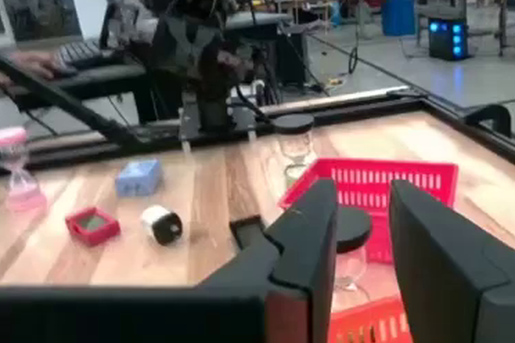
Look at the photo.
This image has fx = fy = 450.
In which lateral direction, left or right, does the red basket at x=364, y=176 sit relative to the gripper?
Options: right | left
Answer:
right
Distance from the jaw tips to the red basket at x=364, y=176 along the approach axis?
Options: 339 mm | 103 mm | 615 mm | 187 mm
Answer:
339 mm
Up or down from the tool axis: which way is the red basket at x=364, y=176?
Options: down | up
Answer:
down
